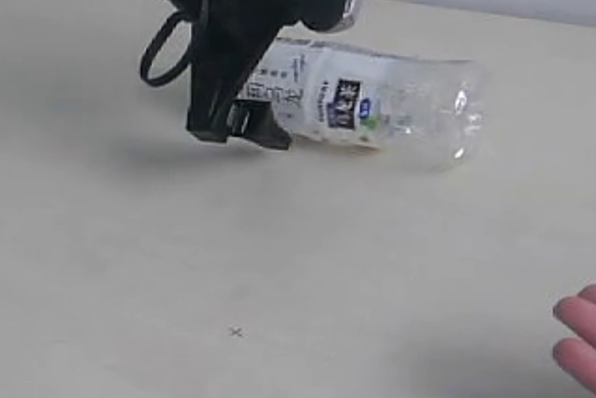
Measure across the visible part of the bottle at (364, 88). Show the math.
Actual size ~ 5.7 cm
Opposite edges: (357, 143), (369, 52)
Apparent size = sqrt((369 - 357)**2 + (143 - 52)**2) = 92 px
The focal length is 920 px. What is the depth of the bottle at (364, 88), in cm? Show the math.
Depth = focal length * actual size / apparent size = 920 * 5.7 / 92 = 57.0 cm
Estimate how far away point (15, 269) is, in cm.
60.6
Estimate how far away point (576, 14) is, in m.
0.68
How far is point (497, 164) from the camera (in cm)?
58.8
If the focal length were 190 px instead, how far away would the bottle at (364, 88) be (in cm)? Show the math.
Depth = focal length * actual size / apparent size = 190 * 5.7 / 92 = 11.8 cm
